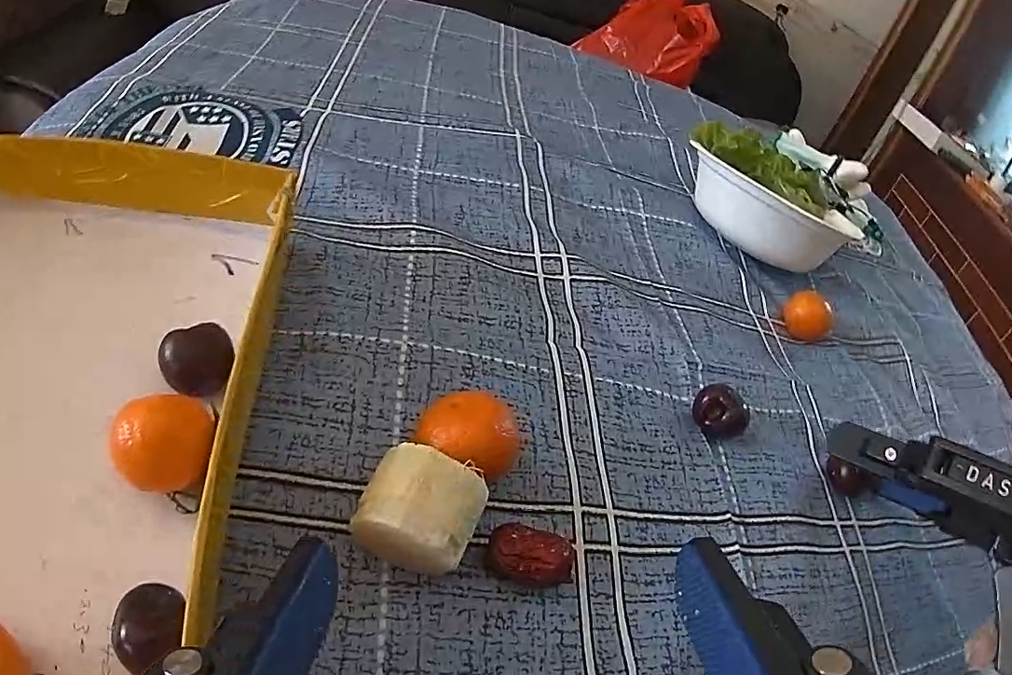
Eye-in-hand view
Query: Is the red bag seen at column 662, row 36's pixel x-coordinate less than half the image width?
Result: No.
Query: If the camera pans right, does the red bag seen at column 662, row 36 leave the frame earlier or later than whatever is at the centre right now?
Result: Later.
